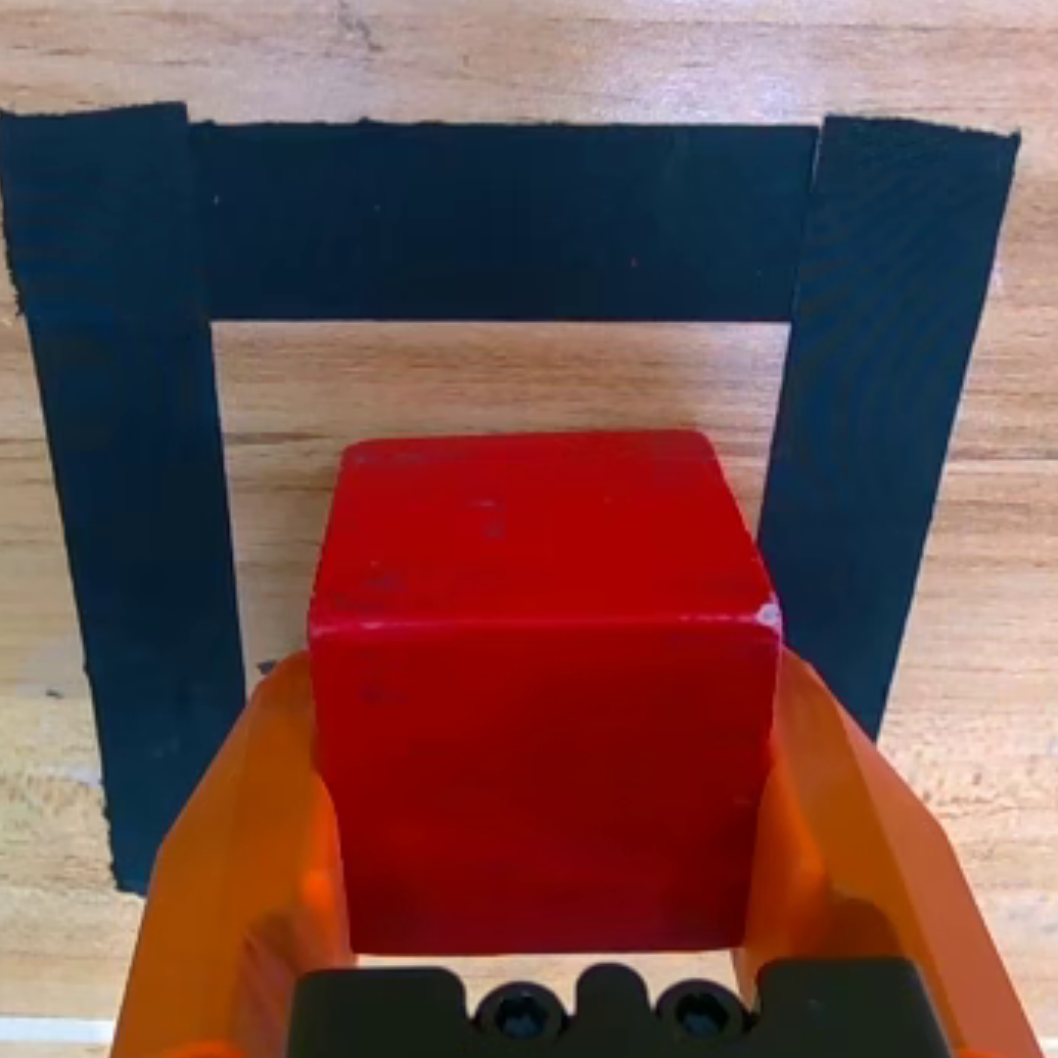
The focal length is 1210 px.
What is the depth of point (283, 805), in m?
0.106
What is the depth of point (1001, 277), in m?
0.126
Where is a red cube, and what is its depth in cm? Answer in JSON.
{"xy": [550, 627], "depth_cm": 9.9}
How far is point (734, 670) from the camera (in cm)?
10.0
